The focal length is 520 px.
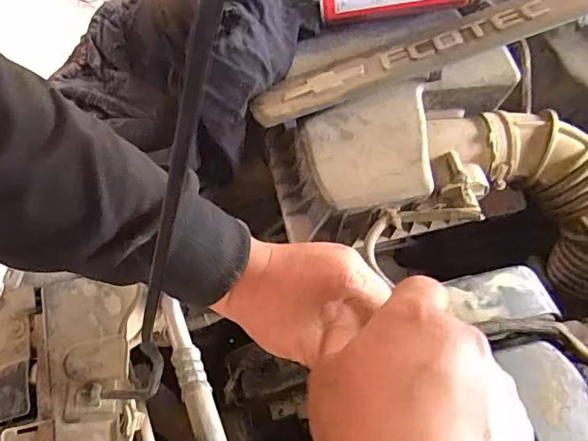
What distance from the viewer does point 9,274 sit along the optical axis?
48.9 cm

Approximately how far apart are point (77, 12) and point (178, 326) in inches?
62.48

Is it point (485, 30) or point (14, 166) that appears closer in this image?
point (14, 166)

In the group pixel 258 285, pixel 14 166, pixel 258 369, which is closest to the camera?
pixel 14 166

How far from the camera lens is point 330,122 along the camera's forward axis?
1.741ft

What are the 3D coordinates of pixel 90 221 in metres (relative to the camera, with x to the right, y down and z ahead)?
(-0.127, 0.000, 0.305)

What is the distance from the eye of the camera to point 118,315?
46.8 centimetres

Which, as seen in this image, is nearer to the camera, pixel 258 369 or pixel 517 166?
pixel 517 166

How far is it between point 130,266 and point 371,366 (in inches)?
6.92

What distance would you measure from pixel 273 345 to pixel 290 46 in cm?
35.7

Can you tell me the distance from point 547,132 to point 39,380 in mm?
541

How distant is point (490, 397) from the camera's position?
268mm

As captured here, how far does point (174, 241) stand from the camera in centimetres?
34.1

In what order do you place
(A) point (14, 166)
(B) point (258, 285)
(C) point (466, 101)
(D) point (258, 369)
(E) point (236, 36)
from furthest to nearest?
(D) point (258, 369), (C) point (466, 101), (E) point (236, 36), (B) point (258, 285), (A) point (14, 166)

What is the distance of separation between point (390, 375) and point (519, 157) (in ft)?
1.241

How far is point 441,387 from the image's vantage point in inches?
9.75

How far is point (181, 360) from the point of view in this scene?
1.468 ft

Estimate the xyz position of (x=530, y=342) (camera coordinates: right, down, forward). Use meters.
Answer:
(0.205, 0.110, 0.510)

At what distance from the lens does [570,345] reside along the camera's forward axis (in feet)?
1.689

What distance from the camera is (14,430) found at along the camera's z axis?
410mm

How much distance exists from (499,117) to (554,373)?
0.249 meters

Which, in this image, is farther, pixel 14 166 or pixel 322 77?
pixel 322 77

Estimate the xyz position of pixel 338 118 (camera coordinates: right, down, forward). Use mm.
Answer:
(40, -101, 530)
